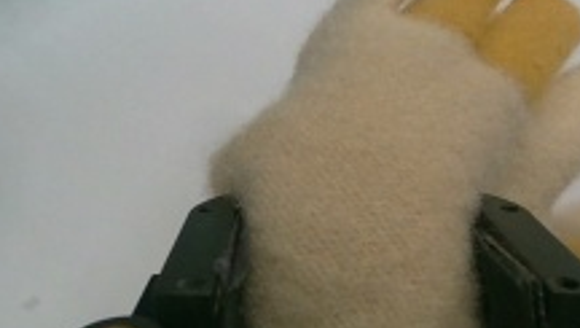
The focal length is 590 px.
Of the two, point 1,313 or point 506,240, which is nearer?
point 506,240

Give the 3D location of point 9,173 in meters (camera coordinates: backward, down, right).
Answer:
(-0.239, 0.004, -0.114)

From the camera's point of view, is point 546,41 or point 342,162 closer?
point 342,162

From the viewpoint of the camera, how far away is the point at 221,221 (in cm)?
9.5

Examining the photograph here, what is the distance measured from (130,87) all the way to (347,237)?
201mm

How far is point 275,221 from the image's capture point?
0.095 m

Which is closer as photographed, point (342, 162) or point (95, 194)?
point (342, 162)

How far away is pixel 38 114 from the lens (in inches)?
10.26

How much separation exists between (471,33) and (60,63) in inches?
8.19

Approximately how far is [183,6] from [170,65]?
0.148 feet

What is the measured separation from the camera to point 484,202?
0.330 feet

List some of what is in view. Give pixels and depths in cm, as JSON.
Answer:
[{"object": "cream glove", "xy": [393, 178], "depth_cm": 9.5}]

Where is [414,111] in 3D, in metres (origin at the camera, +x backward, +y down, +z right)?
(-0.107, -0.009, 0.023)

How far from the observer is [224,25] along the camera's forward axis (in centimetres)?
29.5

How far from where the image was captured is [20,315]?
0.198 meters

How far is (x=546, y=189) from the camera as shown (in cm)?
13.2

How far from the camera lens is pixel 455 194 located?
0.315 ft

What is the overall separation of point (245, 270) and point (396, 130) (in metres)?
0.036
